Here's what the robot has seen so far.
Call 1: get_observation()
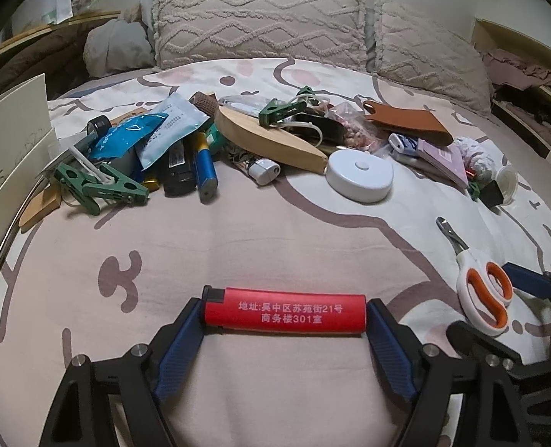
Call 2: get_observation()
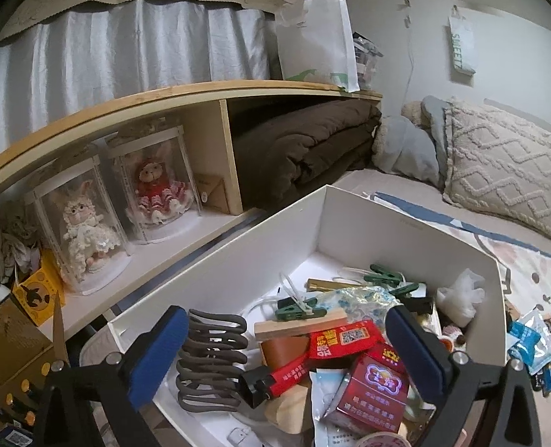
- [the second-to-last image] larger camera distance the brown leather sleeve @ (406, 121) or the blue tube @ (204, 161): brown leather sleeve
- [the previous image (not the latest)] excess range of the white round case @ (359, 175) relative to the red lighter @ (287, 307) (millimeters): 60
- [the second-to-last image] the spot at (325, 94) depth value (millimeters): 315
